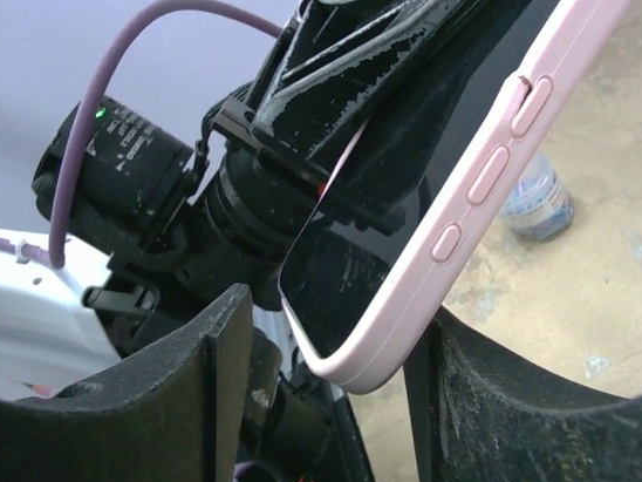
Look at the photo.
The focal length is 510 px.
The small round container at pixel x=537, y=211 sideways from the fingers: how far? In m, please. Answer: right by 0.166 m
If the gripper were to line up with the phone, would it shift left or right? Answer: right
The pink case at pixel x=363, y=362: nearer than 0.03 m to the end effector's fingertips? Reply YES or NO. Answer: NO
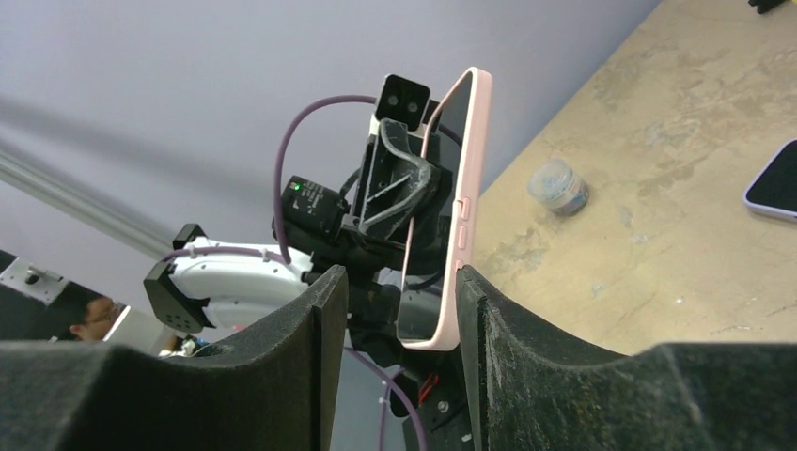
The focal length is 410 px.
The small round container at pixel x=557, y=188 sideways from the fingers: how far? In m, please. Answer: right by 0.189 m
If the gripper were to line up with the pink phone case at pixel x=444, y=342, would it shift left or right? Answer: right
